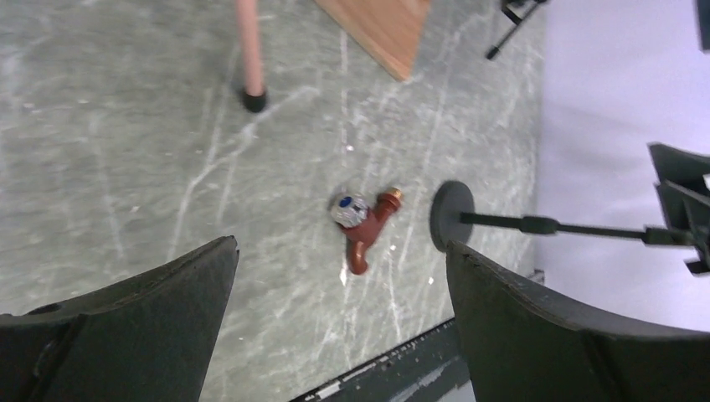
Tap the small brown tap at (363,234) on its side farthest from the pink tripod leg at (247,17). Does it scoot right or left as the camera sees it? left
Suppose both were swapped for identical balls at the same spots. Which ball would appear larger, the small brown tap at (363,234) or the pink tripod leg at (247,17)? the pink tripod leg
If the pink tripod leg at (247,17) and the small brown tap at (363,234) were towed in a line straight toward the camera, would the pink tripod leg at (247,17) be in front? yes
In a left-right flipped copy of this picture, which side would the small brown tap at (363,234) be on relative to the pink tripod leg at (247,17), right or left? left
